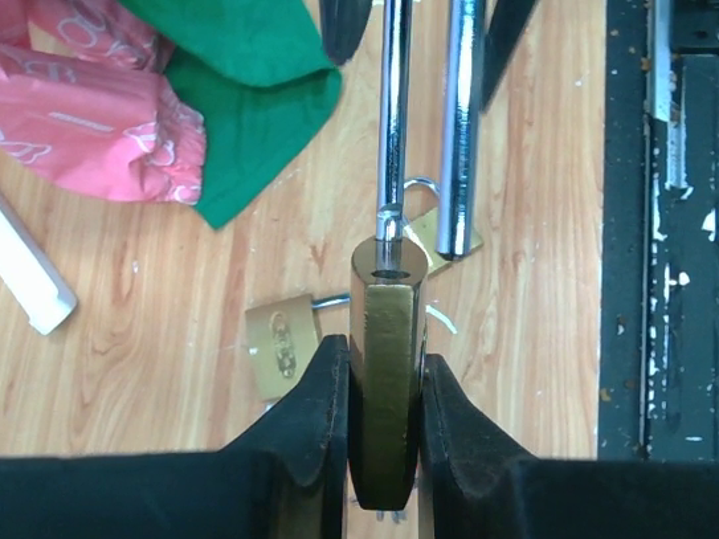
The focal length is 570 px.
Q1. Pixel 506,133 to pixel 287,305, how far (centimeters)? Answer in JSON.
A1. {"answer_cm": 20.3}

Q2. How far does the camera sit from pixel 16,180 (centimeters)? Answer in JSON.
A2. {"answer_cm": 50.3}

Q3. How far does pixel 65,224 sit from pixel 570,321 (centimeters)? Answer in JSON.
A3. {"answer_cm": 40.3}

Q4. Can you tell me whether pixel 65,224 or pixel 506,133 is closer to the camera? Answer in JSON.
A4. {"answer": "pixel 506,133"}

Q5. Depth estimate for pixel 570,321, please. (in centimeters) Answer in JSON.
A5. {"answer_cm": 37.9}

